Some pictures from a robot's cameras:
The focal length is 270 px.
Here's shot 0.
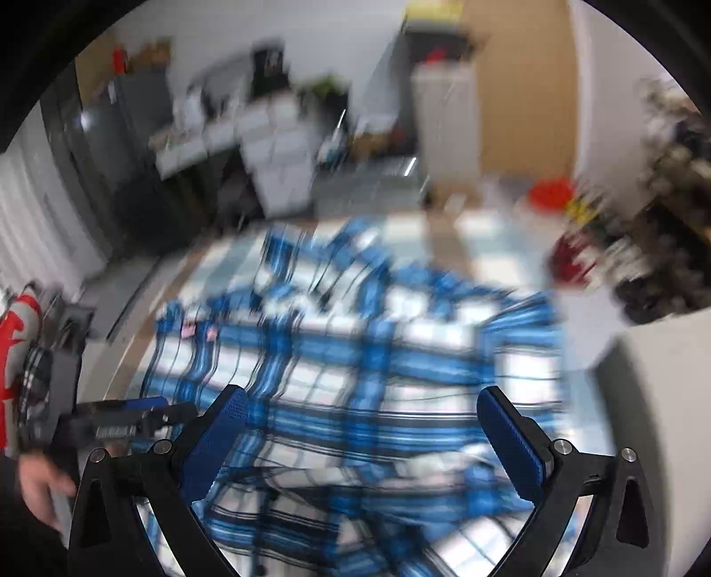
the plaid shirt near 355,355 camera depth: 26cm
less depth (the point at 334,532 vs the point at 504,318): the point at 334,532
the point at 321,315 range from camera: 30cm
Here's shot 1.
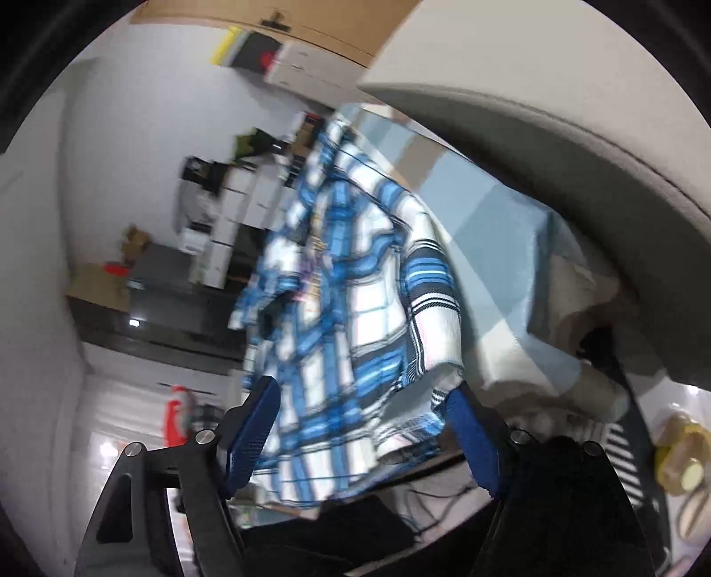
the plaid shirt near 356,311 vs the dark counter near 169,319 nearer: the plaid shirt
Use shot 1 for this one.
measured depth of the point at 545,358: 11cm
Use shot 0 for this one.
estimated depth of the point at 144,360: 32cm
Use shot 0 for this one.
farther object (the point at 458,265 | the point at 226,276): the point at 226,276
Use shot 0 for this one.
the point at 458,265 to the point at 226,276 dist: 36cm
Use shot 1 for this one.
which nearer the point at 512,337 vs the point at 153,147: the point at 512,337
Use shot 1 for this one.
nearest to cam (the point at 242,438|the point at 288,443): the point at 242,438
